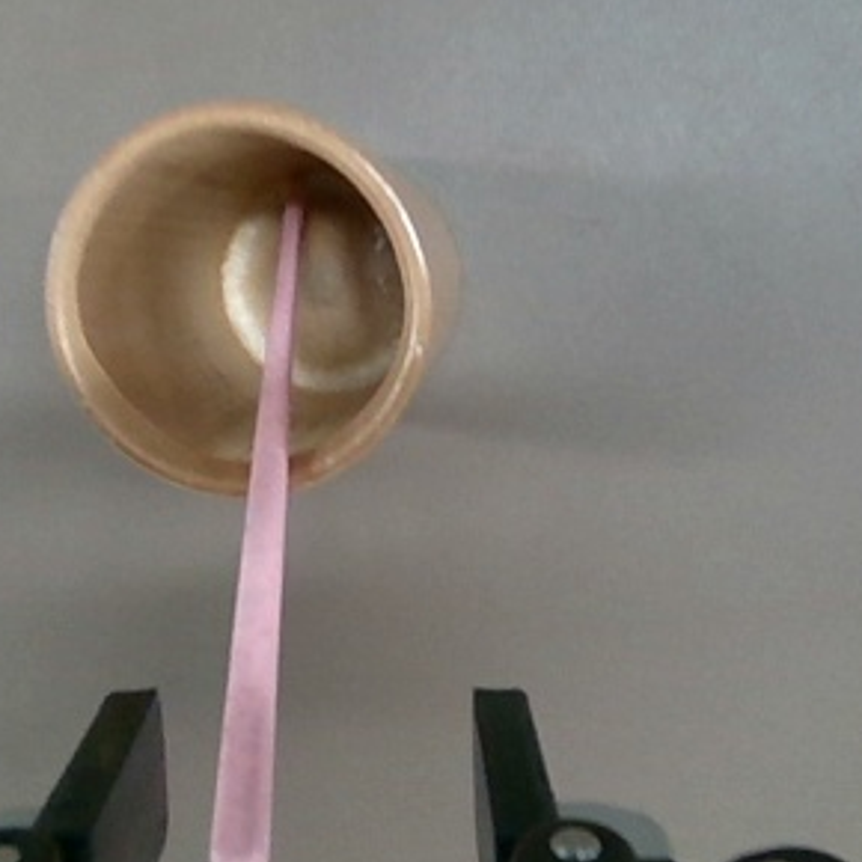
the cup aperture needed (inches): 3
